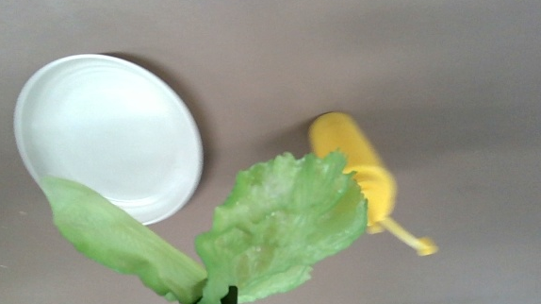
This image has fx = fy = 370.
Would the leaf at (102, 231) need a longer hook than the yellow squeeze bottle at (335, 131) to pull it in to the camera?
no
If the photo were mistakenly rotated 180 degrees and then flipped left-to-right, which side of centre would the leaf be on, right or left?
left
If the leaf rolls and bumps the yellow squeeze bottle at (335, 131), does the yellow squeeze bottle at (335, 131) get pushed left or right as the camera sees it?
right
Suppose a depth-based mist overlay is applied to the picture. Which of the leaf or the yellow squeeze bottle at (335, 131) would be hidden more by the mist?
the yellow squeeze bottle
